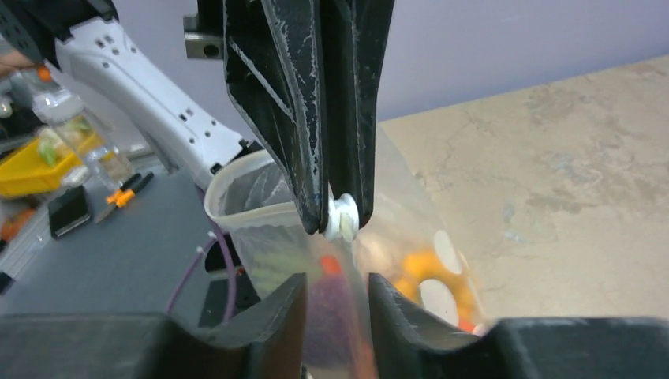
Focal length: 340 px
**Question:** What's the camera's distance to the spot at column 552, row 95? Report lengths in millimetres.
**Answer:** 588 mm

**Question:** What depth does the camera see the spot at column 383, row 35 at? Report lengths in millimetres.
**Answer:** 107 mm

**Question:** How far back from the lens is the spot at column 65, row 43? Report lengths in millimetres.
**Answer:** 332 mm

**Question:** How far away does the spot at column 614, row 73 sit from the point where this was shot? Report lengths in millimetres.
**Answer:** 591 mm

